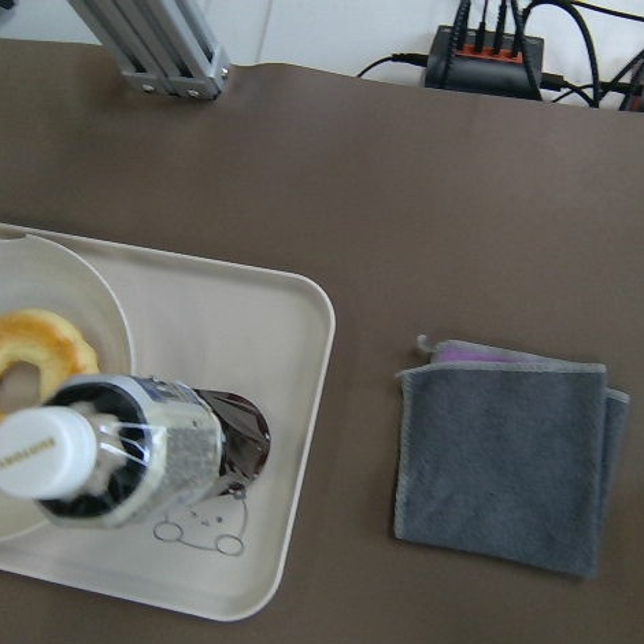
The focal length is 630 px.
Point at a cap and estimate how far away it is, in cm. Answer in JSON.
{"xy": [44, 446], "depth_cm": 21.3}
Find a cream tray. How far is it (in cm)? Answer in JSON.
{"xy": [214, 325], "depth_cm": 42.4}
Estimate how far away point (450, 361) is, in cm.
40.0
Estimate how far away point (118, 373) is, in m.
0.413
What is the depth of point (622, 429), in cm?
39.3
